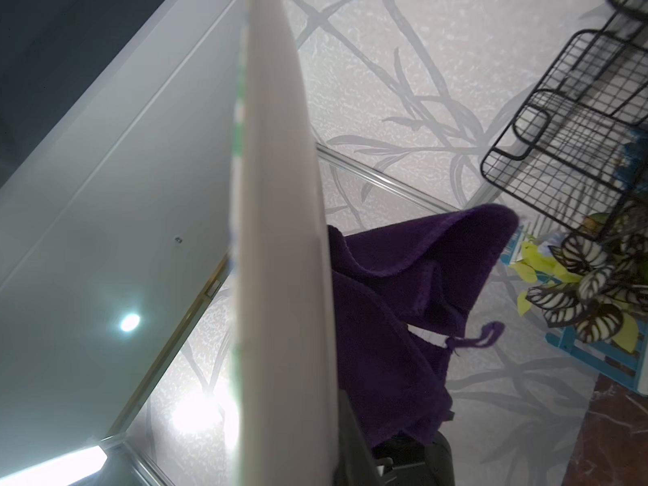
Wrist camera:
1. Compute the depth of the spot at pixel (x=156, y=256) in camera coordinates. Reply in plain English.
About 76.9 inches from the camera.
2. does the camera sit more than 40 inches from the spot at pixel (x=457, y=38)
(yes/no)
No.
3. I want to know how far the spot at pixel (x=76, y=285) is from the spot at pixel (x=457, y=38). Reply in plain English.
~81.1 inches
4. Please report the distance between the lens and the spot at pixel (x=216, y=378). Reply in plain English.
It's about 31.2 inches away.
